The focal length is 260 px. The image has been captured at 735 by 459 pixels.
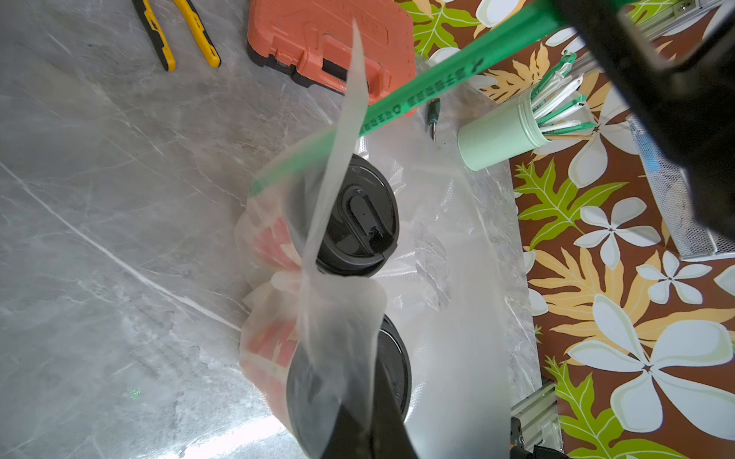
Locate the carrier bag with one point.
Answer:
[258, 222]

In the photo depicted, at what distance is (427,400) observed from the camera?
1.349 ft

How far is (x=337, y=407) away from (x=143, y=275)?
0.27 metres

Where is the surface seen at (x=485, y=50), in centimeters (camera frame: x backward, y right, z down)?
(-9.7, 4.4, -6.3)

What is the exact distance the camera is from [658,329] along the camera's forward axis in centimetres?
53.0

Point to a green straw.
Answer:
(429, 85)

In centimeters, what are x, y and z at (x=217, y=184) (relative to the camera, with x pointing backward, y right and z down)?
(-29.2, -17.0, -4.8)

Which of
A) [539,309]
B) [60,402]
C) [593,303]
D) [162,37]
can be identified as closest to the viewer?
[60,402]

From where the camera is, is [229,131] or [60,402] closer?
[60,402]

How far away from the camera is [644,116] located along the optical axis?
0.07 metres

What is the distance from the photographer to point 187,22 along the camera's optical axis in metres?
0.29

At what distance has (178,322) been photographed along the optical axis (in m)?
0.25

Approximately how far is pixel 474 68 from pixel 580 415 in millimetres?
848

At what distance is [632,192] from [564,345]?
37.2 cm

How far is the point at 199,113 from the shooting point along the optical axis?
0.958ft

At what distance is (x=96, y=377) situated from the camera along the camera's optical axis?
0.22m

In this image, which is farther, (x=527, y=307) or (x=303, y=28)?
(x=527, y=307)

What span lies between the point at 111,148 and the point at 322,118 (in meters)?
0.24

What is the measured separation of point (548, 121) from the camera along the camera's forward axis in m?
0.52
